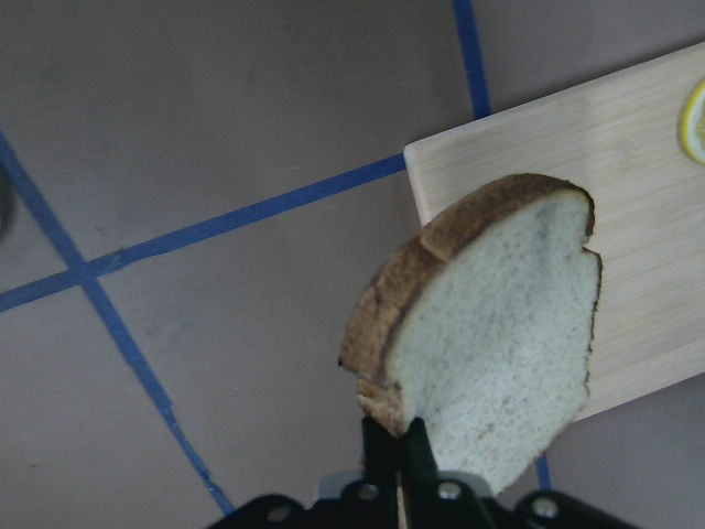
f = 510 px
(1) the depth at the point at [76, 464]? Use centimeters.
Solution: Roughly 33.0 centimeters.
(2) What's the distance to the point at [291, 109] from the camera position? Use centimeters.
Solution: The depth is 26.4 centimeters.
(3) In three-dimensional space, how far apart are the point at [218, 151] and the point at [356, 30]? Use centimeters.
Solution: It comes to 9.3 centimeters.
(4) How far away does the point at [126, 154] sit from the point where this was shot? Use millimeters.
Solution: It's 258 millimeters away.
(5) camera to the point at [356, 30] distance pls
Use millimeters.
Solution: The camera is 254 millimeters from the point at [356, 30].
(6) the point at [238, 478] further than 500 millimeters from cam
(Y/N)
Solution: N
